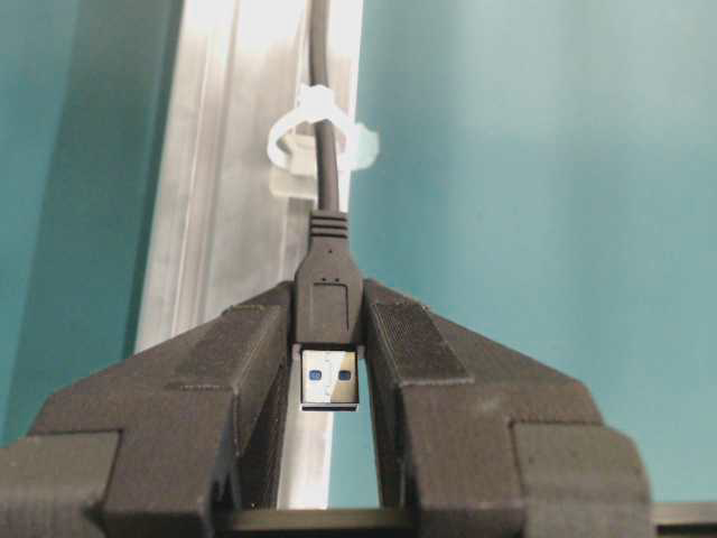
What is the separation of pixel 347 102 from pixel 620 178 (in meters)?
0.106

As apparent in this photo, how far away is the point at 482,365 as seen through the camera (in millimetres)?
93

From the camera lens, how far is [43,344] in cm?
22.9

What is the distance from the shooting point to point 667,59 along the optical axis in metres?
0.281

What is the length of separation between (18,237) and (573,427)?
0.693ft

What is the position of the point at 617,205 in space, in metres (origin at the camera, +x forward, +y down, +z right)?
(0.263, -0.022, 0.101)

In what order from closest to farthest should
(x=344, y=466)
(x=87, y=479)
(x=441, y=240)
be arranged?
1. (x=87, y=479)
2. (x=344, y=466)
3. (x=441, y=240)

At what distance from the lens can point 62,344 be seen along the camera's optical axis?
0.230 meters

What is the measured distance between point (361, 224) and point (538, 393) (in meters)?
0.171

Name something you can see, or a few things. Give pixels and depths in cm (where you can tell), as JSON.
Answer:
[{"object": "rail", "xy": [225, 202], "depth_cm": 22.8}, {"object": "usb cable", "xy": [326, 168]}]

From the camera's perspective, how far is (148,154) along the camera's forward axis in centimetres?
25.0

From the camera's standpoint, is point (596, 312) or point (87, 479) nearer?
point (87, 479)

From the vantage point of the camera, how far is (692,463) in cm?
24.0

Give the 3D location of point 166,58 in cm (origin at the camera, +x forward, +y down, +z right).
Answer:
(26.0, -7.5, -6.5)

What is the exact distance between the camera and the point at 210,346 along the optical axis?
0.340 ft

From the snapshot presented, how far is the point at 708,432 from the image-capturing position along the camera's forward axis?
0.798 feet

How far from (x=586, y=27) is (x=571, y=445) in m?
0.246

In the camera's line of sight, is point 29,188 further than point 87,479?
Yes
